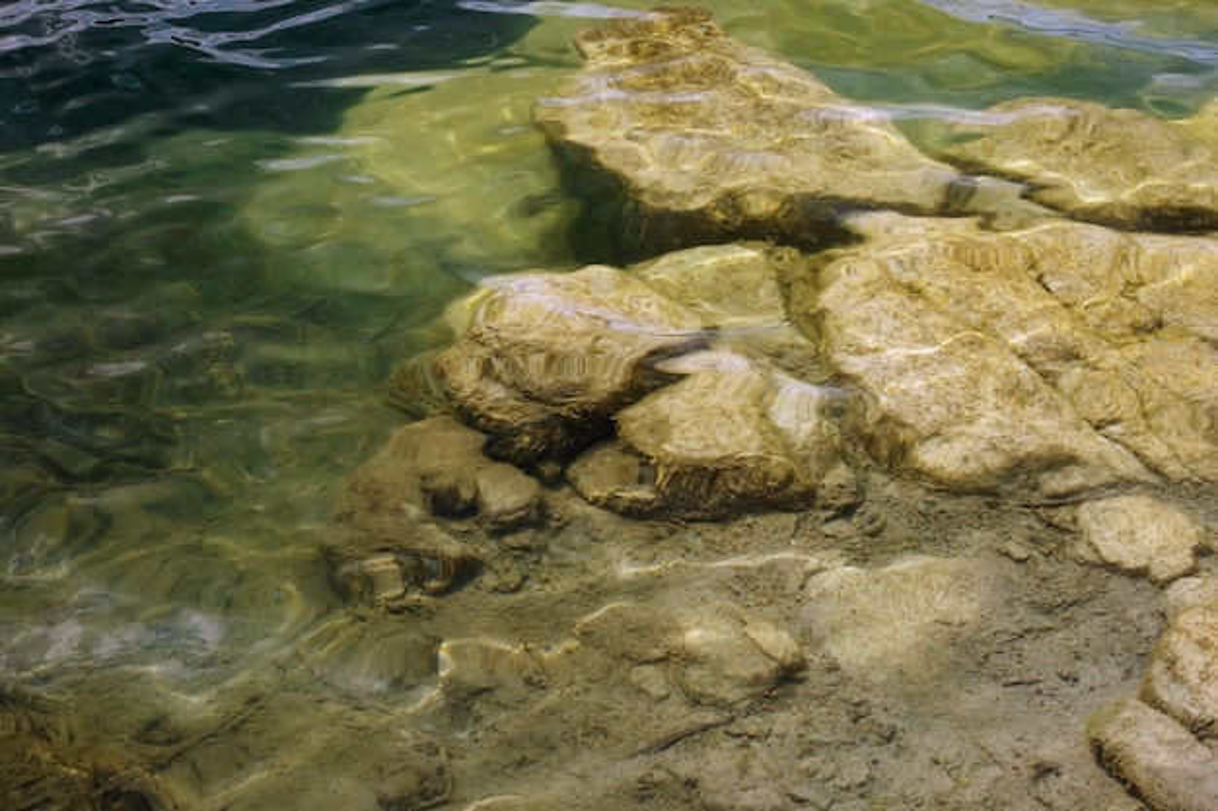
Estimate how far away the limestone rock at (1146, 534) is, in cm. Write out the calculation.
Edges: (1076, 512), (1197, 555)
Actual size ≈ 33.1 cm
Size in pixels = sqrt((1197 - 1076)^2 + (555 - 512)^2) = 128 px
Focal length ≈ 1090 px
Depth = focal length * actual size / size in pixels = 1090 * 33.1 / 128 = 281.9 cm
